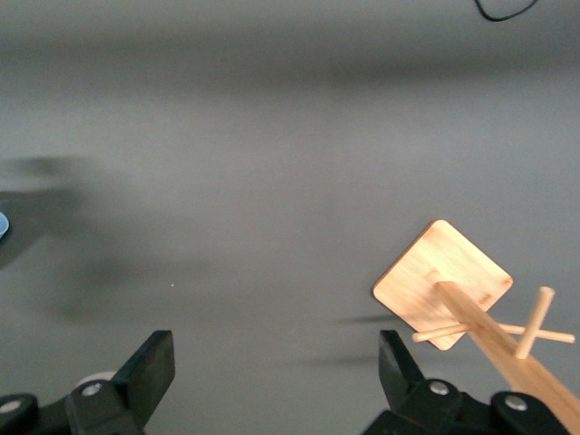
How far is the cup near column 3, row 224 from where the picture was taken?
22.6 in.
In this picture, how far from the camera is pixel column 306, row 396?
23.7 in.
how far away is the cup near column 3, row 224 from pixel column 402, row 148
25.8 in.
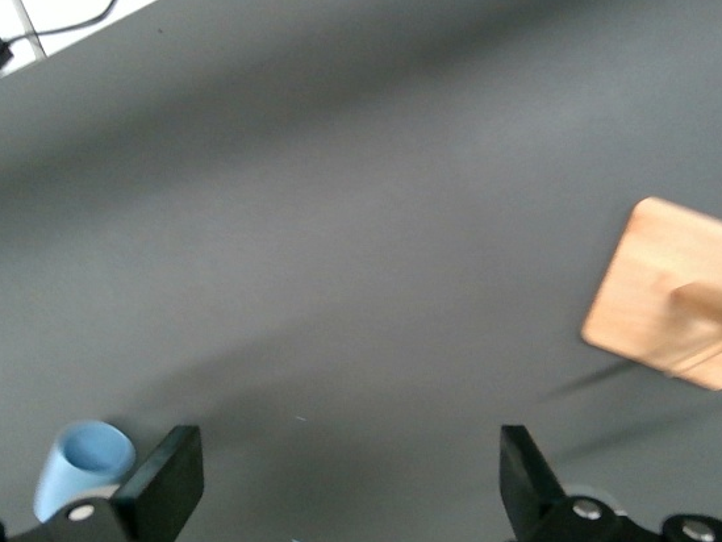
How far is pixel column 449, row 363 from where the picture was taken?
22.2 in.
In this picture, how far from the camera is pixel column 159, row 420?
24.5 in.
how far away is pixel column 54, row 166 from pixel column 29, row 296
6.4 in.
